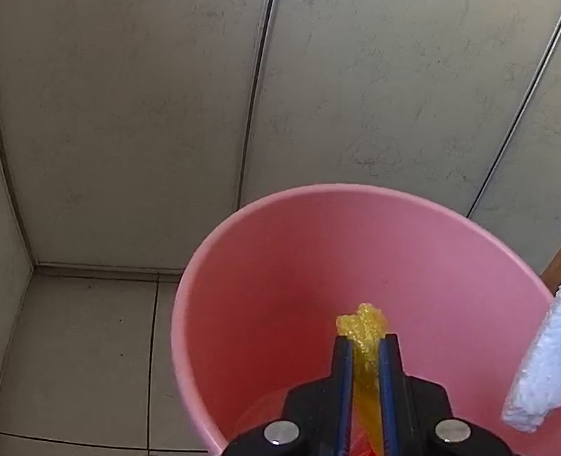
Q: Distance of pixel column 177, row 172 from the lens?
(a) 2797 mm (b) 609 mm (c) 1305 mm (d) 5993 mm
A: b
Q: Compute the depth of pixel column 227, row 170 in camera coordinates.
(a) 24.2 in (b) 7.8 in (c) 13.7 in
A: a
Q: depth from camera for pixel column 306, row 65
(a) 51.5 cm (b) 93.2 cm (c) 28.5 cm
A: a
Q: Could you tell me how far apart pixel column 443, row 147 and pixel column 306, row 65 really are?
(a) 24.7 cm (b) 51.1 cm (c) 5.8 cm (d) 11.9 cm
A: a
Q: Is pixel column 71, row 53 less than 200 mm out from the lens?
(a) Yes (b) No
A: b
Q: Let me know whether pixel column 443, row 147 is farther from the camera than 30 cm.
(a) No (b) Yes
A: b
